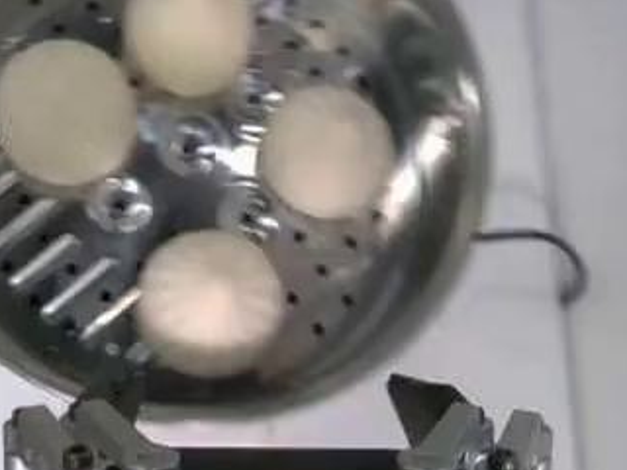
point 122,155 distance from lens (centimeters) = 34.0
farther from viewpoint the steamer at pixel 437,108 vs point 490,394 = point 490,394
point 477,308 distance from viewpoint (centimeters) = 55.9
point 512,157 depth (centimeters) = 60.9
